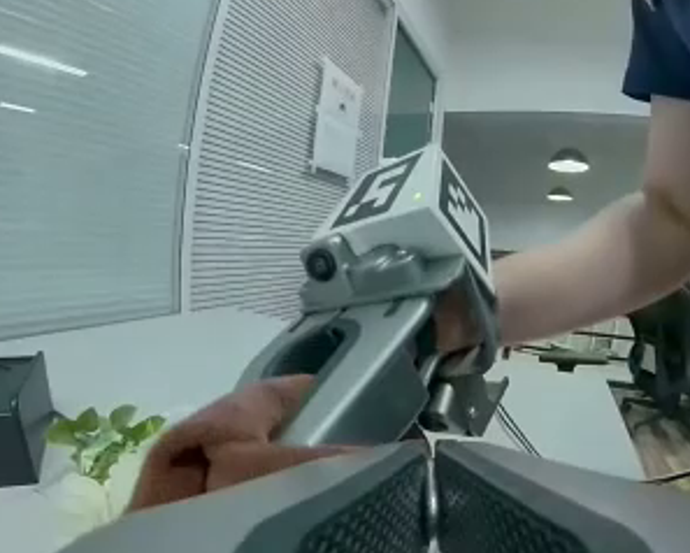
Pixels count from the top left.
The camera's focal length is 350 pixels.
By my estimate, pixel <593, 147> is 2723 millimetres from the camera.
Along the camera's viewing axis, pixel <656, 259> is 207 millimetres out.
Seen from the camera, pixel <145, 89> lies at a depth of 789 millimetres.
Of pixel <275, 101> and pixel <193, 73>, the more remote from the camera is pixel <275, 101>.
The estimated distance from pixel <375, 266> to pixel <193, 73> is 1013 millimetres.
In this image, the depth of pixel <375, 266> is roughly 167 millimetres.
Pixel <196, 135> lies at roughly 933 millimetres from the camera.
